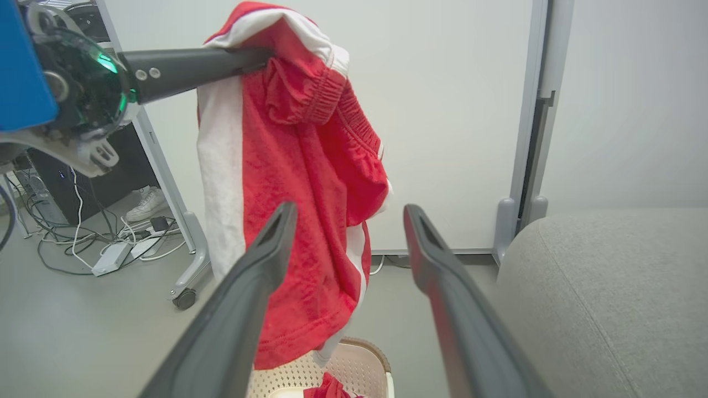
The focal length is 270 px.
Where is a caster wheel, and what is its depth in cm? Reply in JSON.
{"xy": [183, 302], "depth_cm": 80.0}
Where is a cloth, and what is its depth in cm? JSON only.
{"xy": [289, 142], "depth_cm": 17.4}
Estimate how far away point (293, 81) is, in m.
0.149
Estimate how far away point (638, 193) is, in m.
0.637
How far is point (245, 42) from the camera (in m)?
0.145
